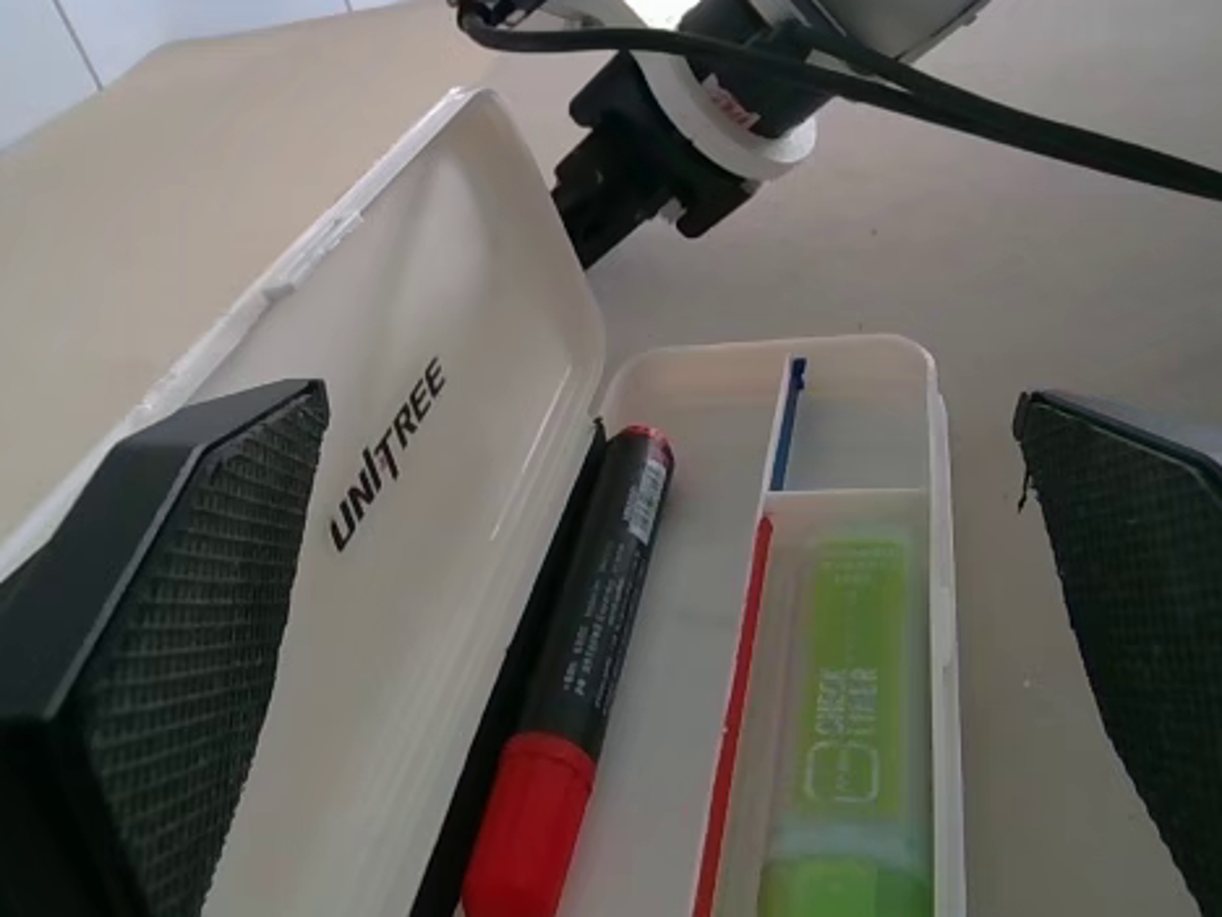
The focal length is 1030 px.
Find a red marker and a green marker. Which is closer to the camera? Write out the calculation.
Red marker: pixel (544, 777), depth ≈ 18.2 cm
Green marker: pixel (847, 873), depth ≈ 16.0 cm
Compare the depths: 16.0 < 18.2
Closer: green marker
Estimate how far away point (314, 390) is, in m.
0.10
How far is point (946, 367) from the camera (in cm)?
26.8
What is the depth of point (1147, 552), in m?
0.08
